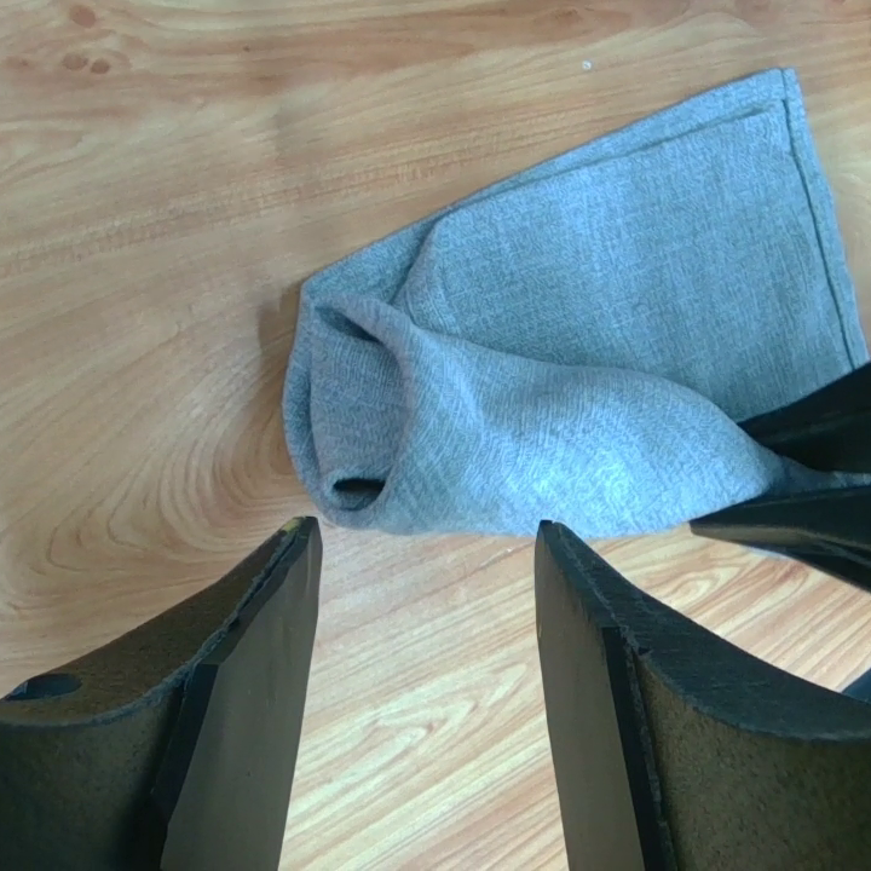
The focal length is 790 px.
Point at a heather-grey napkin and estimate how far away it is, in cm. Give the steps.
Pixel: (524, 298)
Edges: (519, 175), (618, 534)
Size in the image = sqrt((618 - 519)^2 + (534 - 175)^2) = 372 px
True size ≈ 10.9 cm
Distance from the camera = focal length * true size / size in the image = 790 * 10.9 / 372 = 23.1 cm
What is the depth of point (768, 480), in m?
0.229
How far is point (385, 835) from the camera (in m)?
0.219
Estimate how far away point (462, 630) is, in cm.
22.9
